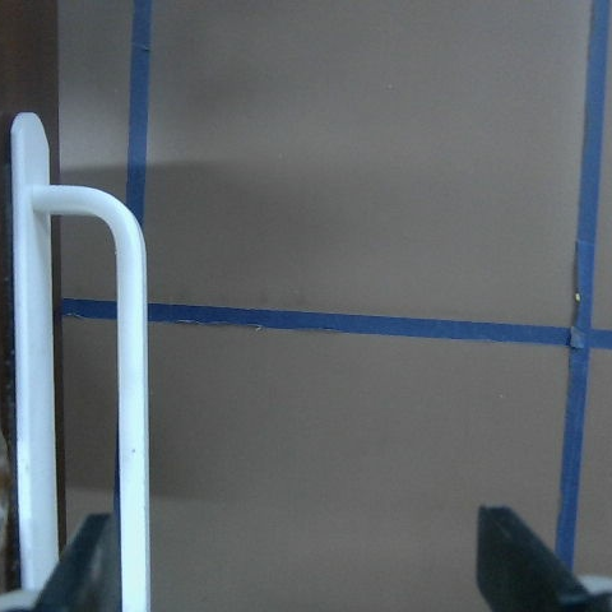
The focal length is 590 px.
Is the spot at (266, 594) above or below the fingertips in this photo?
below
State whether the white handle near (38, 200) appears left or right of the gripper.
left
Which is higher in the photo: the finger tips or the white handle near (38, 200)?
the white handle near (38, 200)
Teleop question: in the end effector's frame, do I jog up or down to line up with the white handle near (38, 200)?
up
